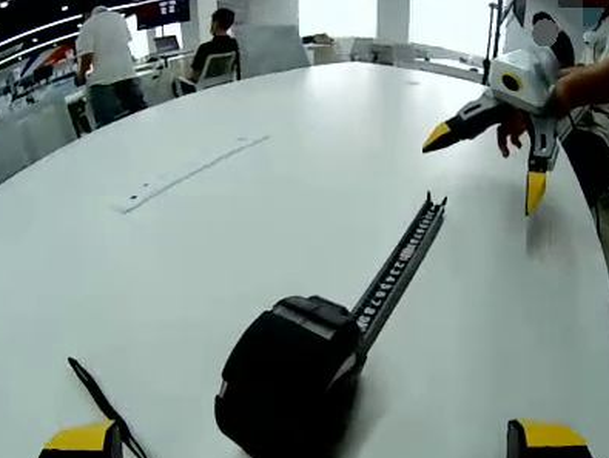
### Kindly provide the distance between the spot at pixel (588, 370) and the case at (295, 381).
245 mm

### Kindly provide the distance between the spot at pixel (603, 378) and the spot at pixel (423, 380).
170 mm

### Kindly provide the distance between the spot at pixel (424, 404) and the spot at pixel (125, 309).
251 mm

### Kindly provide the distance between the spot at pixel (472, 62) and the spot at pixel (82, 301).
5616 mm

### How much farther off is the spot at pixel (423, 380) than the case at (295, 381)?
71 mm

### Work out how far the spot at pixel (588, 370) is from the camera's viewpoint.
172 mm

### How far is the spot at pixel (424, 404) from me, looking through this camera?
176 mm

